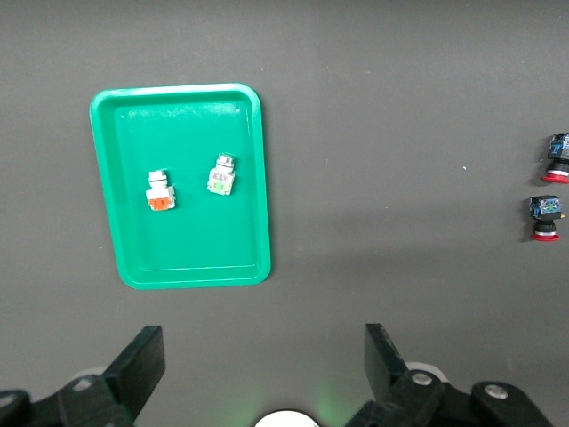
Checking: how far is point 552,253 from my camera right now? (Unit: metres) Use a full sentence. Point 552,253 appears at a camera distance of 0.618 metres.
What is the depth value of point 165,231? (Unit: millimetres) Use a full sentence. Measured from the camera, point 165,231 is 599 millimetres away.
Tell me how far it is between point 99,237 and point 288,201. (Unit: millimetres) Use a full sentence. A straight line from point 99,237 to point 288,201 would be 339 millimetres long.
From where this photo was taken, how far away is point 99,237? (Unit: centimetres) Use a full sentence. The estimated depth of point 99,237 from the camera is 60.2 centimetres.
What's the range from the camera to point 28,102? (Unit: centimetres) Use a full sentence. Relative to the camera, point 28,102 sits at a depth of 54.4 centimetres.
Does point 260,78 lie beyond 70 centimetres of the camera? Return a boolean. False
